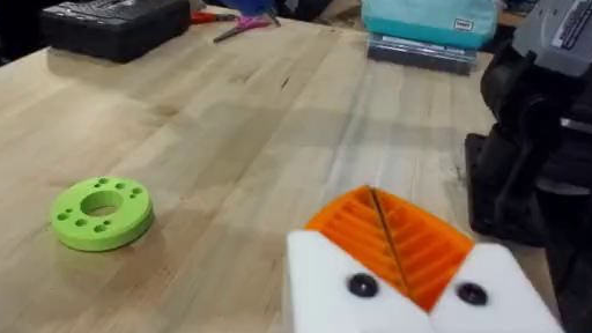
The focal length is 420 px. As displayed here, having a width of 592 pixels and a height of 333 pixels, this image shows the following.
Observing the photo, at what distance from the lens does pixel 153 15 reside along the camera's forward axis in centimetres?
73.6

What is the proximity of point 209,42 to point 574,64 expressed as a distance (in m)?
0.605

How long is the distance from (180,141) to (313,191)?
18.1cm

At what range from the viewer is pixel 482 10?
74.7 centimetres

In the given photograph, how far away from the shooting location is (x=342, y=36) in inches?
35.79

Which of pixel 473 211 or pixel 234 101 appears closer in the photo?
pixel 473 211

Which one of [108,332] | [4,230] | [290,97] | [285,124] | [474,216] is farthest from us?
[290,97]

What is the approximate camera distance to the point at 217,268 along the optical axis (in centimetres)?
35.8

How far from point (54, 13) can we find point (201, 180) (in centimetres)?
46.6

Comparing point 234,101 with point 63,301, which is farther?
point 234,101

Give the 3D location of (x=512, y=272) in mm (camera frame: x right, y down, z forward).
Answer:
(61, 30, 122)

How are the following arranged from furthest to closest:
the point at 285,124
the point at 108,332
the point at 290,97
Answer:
the point at 290,97 → the point at 285,124 → the point at 108,332

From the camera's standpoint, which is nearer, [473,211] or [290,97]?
[473,211]

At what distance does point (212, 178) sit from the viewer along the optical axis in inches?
18.21

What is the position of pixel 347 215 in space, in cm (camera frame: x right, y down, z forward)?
(1.8, 1.8, 15.1)

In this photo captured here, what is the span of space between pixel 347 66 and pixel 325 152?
0.962 feet

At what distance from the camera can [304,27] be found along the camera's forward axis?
94.1cm

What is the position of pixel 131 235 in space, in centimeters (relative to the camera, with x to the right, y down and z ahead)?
(-14.7, 6.1, 36.6)

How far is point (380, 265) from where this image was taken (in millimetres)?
131

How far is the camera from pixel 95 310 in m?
0.311

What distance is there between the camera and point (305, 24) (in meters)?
0.952

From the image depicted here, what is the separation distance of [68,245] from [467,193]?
1.366 feet

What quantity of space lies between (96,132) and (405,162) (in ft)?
1.267
